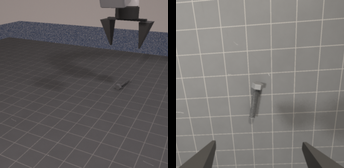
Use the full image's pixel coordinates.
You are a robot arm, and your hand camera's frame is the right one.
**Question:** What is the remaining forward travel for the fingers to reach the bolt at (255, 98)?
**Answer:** 10.7 centimetres

